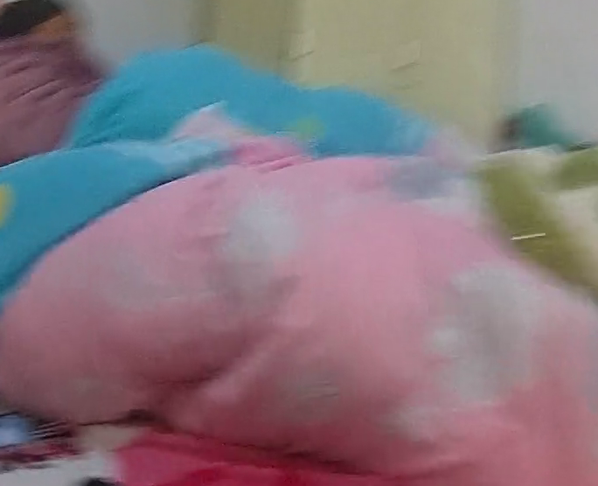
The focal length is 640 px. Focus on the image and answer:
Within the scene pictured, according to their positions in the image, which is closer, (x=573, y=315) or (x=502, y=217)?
(x=573, y=315)

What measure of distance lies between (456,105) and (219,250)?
1.721 metres

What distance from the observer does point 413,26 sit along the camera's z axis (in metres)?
2.042

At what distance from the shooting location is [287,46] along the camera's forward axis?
211.5 cm

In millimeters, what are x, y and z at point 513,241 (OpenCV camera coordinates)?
(158, -5, 474)

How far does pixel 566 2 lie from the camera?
2.204m

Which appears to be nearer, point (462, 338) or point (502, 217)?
point (462, 338)

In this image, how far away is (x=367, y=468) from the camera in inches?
18.20

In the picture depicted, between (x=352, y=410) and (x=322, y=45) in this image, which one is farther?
(x=322, y=45)

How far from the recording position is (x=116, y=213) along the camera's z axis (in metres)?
0.532

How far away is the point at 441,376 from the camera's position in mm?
433

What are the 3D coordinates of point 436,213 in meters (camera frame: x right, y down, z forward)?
(0.103, -0.024, 0.493)

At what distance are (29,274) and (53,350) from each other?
7.2 centimetres

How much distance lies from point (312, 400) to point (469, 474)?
0.124 m

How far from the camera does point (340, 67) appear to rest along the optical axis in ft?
6.849

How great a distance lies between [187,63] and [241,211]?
0.349 meters

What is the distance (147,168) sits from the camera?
562 millimetres

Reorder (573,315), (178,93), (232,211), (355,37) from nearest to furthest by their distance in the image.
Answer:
(573,315)
(232,211)
(178,93)
(355,37)

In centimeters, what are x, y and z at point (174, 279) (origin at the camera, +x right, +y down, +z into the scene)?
(-9.1, 2.5, 47.7)

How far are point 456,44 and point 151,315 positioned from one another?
1805 millimetres

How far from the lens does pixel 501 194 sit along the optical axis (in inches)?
21.72

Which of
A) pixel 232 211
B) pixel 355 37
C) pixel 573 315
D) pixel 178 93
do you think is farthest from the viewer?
pixel 355 37

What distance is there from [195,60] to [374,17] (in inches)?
56.59
